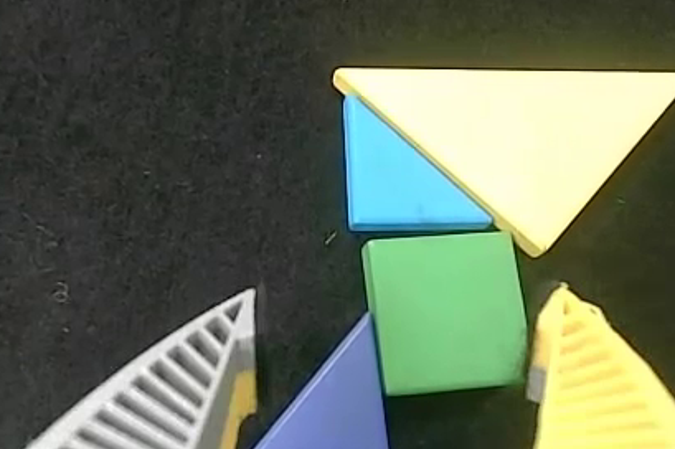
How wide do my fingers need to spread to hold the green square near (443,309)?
Approx. 1.4 inches

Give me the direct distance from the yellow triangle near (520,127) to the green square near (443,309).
Approx. 2.0 inches

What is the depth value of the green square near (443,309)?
Approx. 6.8 inches

